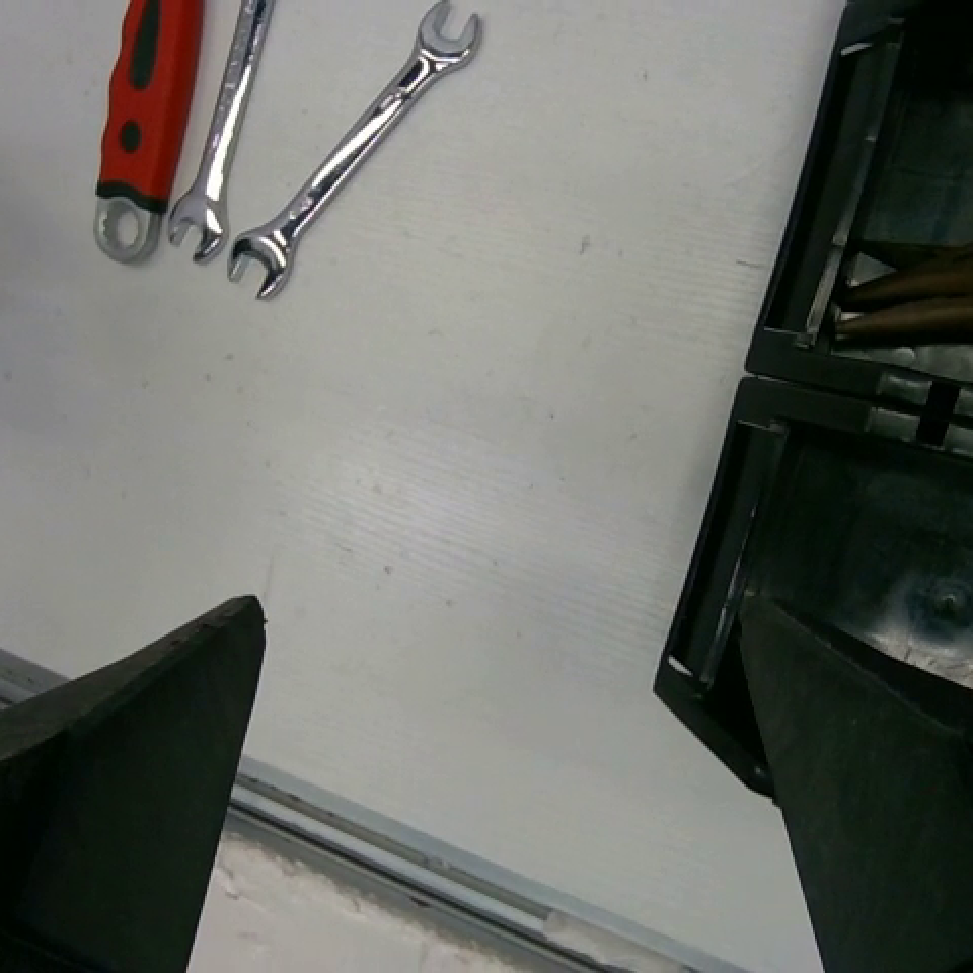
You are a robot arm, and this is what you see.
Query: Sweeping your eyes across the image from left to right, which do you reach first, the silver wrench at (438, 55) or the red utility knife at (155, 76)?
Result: the red utility knife
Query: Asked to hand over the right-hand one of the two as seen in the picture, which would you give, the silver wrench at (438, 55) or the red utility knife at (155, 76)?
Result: the silver wrench
